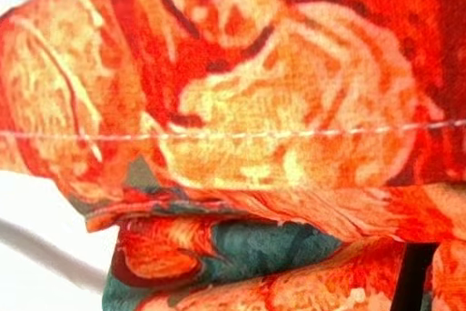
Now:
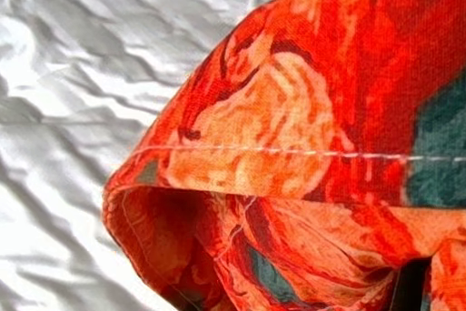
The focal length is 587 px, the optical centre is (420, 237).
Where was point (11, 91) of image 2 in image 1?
out of view
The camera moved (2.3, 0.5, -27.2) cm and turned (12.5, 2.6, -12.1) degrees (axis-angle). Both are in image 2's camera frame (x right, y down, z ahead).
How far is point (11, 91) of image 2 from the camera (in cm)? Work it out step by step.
Same point in image 1: out of view, so can't triangulate
Depth by eye ≈ 57.7 cm
